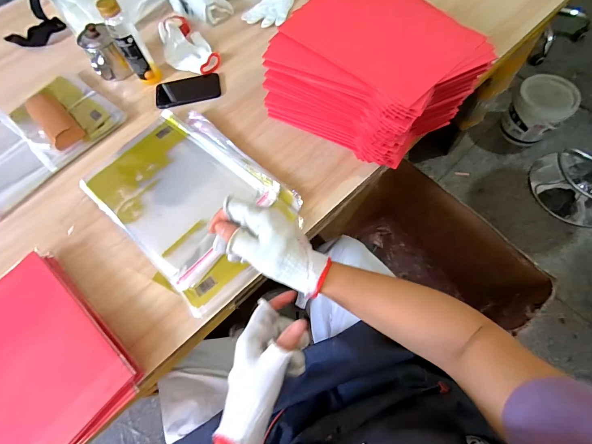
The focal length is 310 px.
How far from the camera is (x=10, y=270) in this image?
520 mm

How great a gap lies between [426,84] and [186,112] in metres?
0.484

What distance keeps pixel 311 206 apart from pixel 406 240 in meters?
0.846

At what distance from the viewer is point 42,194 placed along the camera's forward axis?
0.623 metres

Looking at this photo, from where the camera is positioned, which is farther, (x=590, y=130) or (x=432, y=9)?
(x=590, y=130)

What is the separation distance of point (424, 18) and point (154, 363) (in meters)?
0.753

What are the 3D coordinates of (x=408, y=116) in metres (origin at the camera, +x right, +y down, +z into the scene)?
(0.175, -0.164, 0.472)

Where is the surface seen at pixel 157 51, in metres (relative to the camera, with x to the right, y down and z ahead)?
(-0.355, -0.438, 0.788)

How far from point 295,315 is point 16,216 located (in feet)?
2.427

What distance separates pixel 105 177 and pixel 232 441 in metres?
0.546

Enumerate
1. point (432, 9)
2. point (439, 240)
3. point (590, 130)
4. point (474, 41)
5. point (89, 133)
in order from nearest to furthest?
point (474, 41) → point (432, 9) → point (89, 133) → point (439, 240) → point (590, 130)

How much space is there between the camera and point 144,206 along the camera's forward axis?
0.591 m

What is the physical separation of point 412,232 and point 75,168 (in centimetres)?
110.3

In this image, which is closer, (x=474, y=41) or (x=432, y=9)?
(x=474, y=41)

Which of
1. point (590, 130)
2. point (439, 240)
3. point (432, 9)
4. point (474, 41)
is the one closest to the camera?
point (474, 41)

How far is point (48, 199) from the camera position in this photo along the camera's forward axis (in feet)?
2.021

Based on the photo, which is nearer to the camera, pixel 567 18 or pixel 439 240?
pixel 439 240

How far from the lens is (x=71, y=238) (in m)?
0.578

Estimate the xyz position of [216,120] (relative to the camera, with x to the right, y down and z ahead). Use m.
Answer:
(-0.173, -0.224, 0.675)

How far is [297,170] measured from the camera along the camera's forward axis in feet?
1.957

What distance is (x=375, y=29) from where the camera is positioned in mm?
581

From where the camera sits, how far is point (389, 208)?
1.236 meters

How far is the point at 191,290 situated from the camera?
510mm
